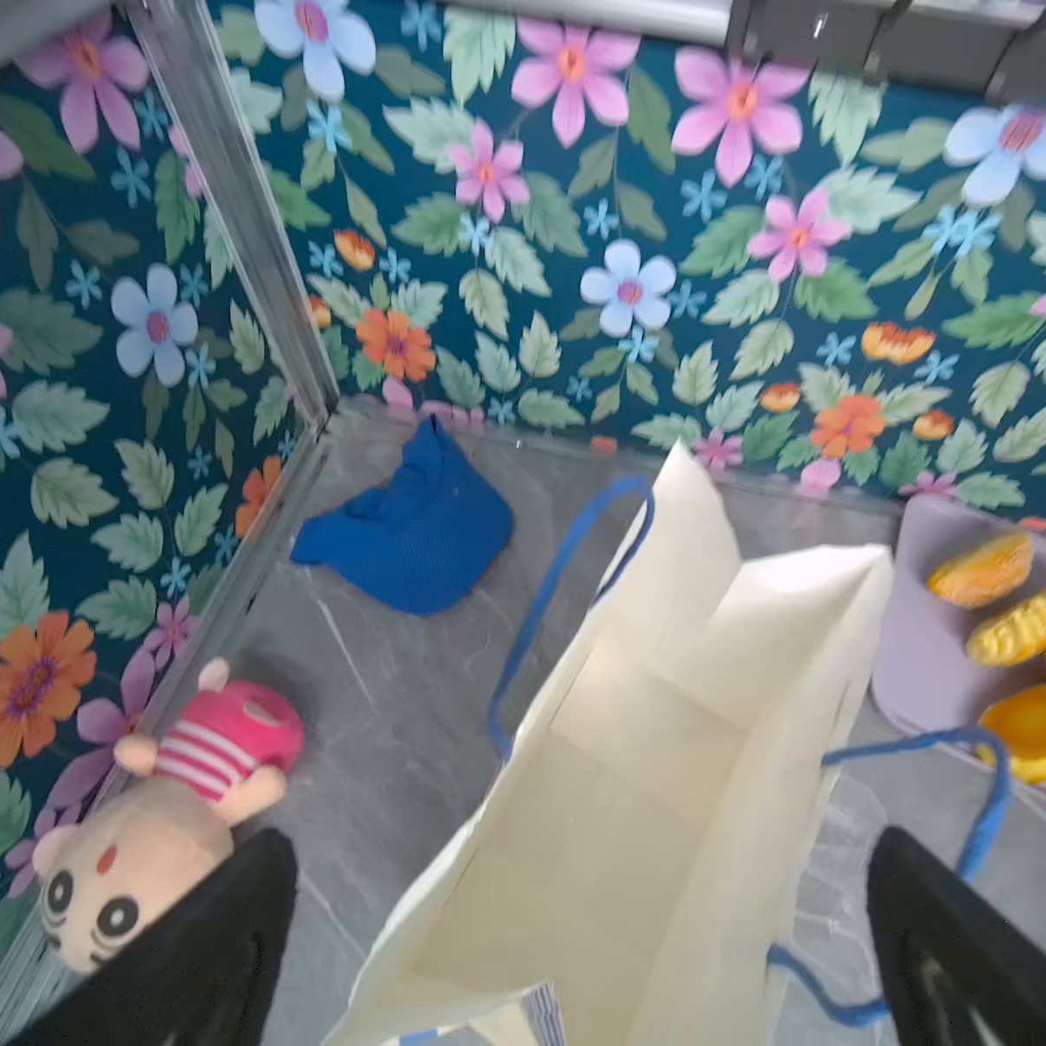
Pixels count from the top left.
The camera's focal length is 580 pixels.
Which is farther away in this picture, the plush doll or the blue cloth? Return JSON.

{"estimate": "blue cloth"}

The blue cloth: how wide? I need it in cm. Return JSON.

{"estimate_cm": 15.6}

